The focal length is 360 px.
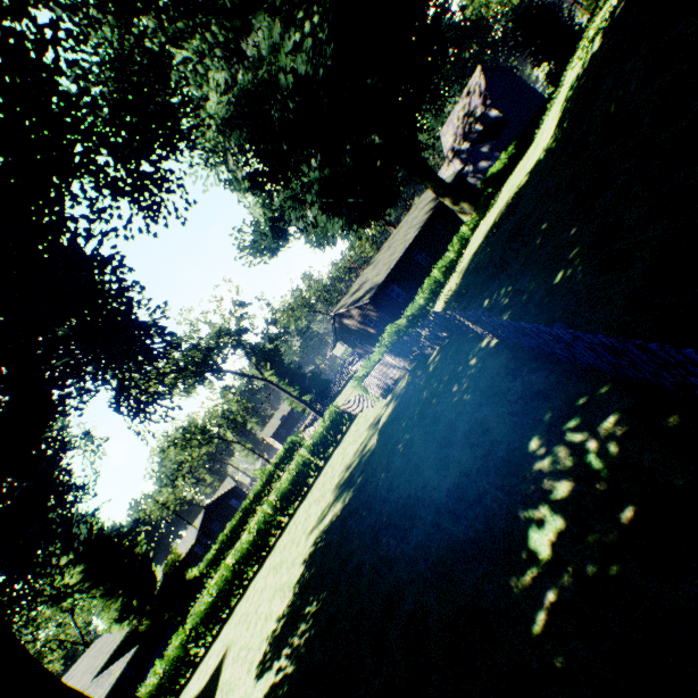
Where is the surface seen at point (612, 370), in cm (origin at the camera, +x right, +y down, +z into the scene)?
(395, 32, 549)

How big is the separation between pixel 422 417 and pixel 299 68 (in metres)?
16.4

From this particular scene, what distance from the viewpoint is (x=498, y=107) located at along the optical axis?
51.7m

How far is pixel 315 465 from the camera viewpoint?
26477 millimetres

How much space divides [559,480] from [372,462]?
10.2 meters

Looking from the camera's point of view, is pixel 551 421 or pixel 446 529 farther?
pixel 446 529

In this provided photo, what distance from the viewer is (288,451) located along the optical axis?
50393 millimetres

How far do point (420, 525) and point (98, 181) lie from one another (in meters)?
14.9

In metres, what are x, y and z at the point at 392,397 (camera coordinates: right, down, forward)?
(2.28, 2.54, 18.97)

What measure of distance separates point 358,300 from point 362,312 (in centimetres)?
167

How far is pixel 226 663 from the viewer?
16.1 metres

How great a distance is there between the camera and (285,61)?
59.8 ft

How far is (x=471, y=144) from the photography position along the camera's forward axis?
51419 mm

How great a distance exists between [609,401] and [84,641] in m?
76.6

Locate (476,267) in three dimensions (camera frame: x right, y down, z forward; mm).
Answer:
(5265, -3335, 15072)

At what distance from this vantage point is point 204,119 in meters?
11.8

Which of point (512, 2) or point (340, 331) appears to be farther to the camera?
point (512, 2)

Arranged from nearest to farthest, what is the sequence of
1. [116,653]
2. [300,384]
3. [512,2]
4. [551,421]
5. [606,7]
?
[551,421] → [606,7] → [116,653] → [300,384] → [512,2]

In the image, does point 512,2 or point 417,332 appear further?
point 512,2

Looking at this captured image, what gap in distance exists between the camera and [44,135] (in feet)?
36.6

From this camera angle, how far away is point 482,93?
5200cm

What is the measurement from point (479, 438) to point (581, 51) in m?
15.1

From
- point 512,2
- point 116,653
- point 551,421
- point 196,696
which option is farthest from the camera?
point 512,2
